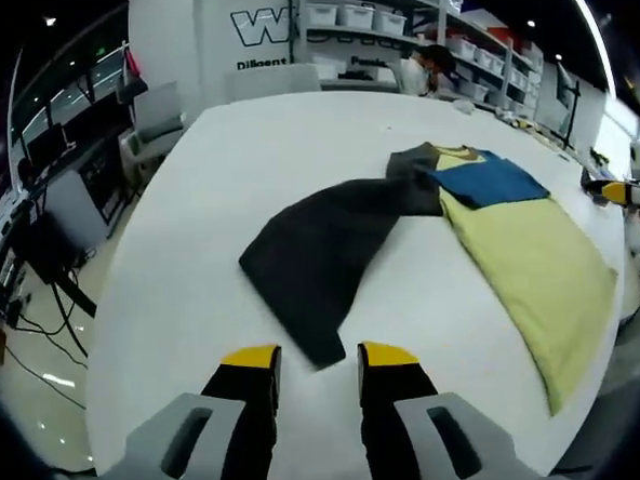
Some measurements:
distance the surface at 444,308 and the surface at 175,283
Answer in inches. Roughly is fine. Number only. 9
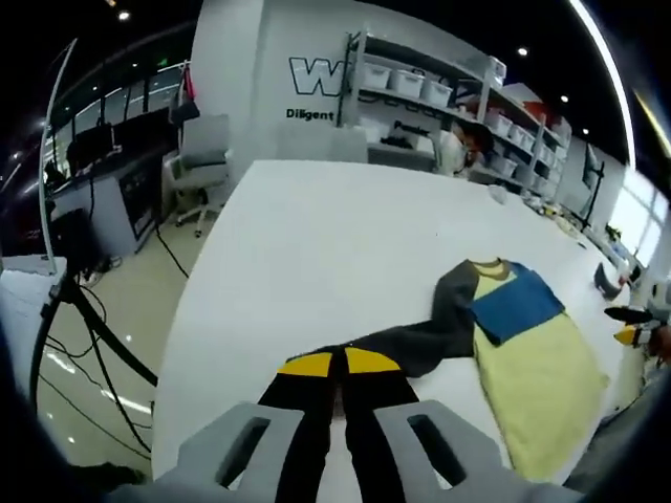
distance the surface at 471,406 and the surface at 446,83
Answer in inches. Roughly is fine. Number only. 132
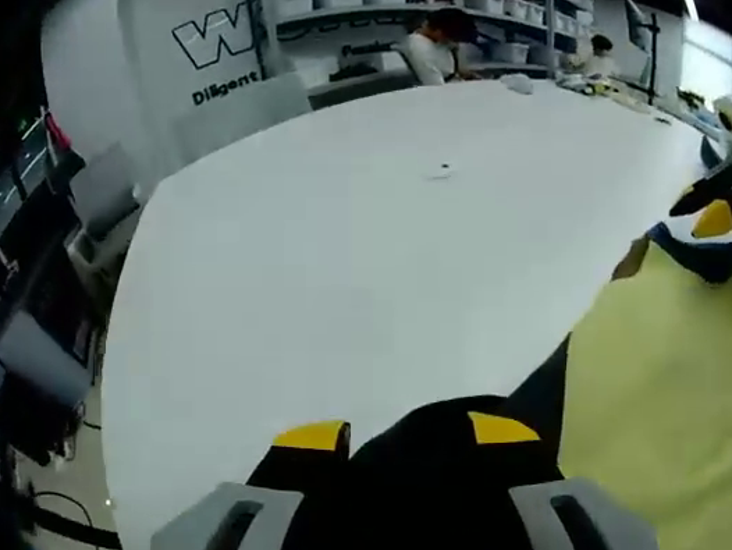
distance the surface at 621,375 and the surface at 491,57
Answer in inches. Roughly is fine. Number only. 146
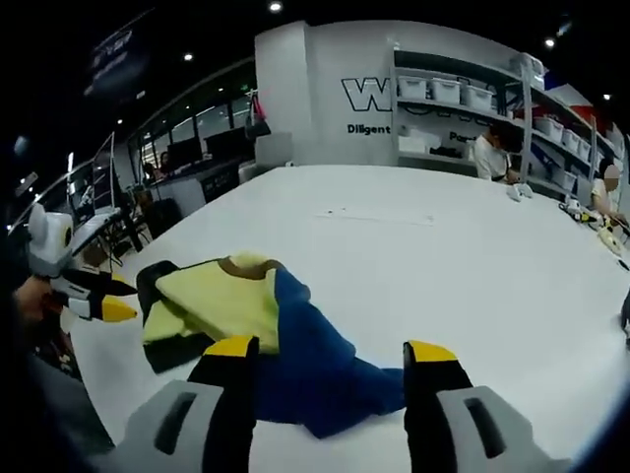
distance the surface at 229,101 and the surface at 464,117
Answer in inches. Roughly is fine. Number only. 142
